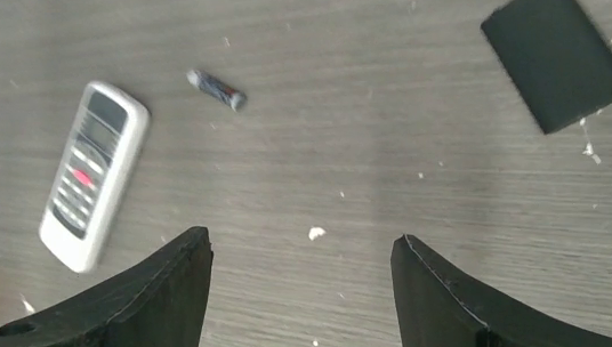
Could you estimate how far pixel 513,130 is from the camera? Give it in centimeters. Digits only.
23.1

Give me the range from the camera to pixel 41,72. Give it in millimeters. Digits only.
402

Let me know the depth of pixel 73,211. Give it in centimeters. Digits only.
35.8

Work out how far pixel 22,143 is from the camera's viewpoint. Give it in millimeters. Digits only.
413

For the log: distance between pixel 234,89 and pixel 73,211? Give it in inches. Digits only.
6.2

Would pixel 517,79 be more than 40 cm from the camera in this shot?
no

